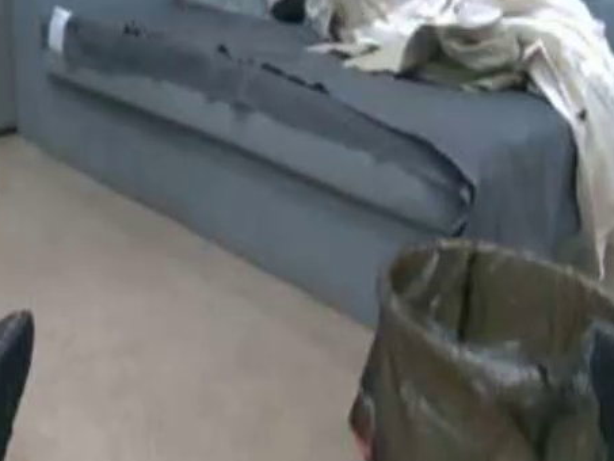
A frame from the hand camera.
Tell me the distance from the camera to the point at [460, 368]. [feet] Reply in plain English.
From where the picture was taken, the point at [460, 368] is about 1.8 ft away.
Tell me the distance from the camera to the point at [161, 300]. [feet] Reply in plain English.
From where the picture was taken, the point at [161, 300] is about 3.8 ft away.
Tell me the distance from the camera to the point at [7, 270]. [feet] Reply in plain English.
From where the picture was taken, the point at [7, 270] is about 3.9 ft away.
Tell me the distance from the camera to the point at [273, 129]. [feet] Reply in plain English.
From where the picture was taken, the point at [273, 129] is about 4.0 ft away.
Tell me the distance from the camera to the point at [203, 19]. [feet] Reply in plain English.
From where the picture was taken, the point at [203, 19] is about 5.5 ft away.
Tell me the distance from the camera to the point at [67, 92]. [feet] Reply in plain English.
From where the picture was taken, the point at [67, 92] is about 5.5 ft away.
